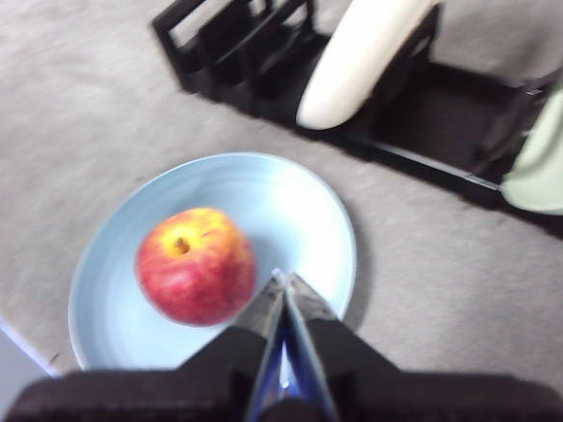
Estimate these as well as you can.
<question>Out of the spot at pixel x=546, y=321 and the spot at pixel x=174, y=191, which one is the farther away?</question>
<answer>The spot at pixel x=174, y=191.</answer>
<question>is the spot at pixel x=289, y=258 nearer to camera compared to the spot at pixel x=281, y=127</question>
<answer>Yes.</answer>
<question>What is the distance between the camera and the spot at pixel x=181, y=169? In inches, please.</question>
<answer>Approximately 14.2 inches.</answer>
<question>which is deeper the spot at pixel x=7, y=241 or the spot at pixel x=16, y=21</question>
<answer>The spot at pixel x=16, y=21.</answer>
